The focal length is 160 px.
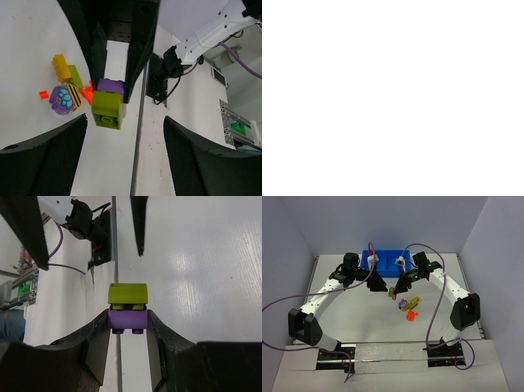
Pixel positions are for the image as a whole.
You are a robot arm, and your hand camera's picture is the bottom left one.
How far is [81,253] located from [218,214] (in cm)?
48.1

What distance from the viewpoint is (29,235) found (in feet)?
0.35

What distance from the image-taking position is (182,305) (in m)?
0.35

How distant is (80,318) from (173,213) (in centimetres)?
43.2

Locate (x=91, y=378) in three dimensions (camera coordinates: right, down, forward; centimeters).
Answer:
(-2.2, 4.4, 8.1)

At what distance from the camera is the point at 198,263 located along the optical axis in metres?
0.35

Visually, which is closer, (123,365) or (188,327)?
(188,327)

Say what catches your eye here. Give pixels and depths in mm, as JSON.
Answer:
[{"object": "olive-green brick", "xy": [127, 293], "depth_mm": 127}, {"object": "purple brick", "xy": [127, 320], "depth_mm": 124}]

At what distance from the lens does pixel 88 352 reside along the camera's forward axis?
77 millimetres

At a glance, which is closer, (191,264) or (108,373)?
(191,264)

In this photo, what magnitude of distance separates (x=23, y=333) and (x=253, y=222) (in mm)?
1050

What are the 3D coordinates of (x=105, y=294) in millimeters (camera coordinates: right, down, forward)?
(-86, 2, 487)

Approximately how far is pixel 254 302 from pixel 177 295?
0.14 m

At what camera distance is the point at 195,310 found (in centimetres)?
33.2

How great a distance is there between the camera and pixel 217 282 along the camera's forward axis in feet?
1.04

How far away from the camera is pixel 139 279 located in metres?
0.43

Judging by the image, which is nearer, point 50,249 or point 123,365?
point 123,365

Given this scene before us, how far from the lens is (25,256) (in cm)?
187.5
